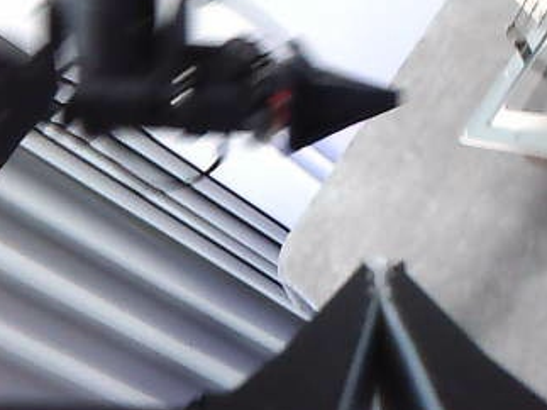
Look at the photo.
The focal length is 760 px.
Not the pixel distance, the real one: how far is the spot at pixel [176, 222] from the spot at pixel [300, 68]? Answer in a sentence.
Answer:
The real-world distance between the spot at pixel [176, 222] and the spot at pixel [300, 68] is approximately 124.5 centimeters.
How far away does the spot at pixel [176, 222] sit from the point where this was shot? Tell me briefly.
Answer:
The spot at pixel [176, 222] sits 170.8 centimeters from the camera.
How far into the scene is the spot at pixel [109, 202], counting from the camera? Answer in a sentence.
Answer:
Relative to the camera, the spot at pixel [109, 202] sits at a depth of 166.6 centimeters.
Depth of the spot at pixel [303, 229] from the viewer? Answer in a sentence.
Answer:
In camera coordinates, the spot at pixel [303, 229] has a depth of 99.4 centimeters.
Can you tell how much farther the camera is from the spot at pixel [105, 260] than from the spot at pixel [395, 163]? Answer in a sentence.
Answer:
The distance from the camera to the spot at pixel [105, 260] exceeds that to the spot at pixel [395, 163] by 78.6 centimeters.
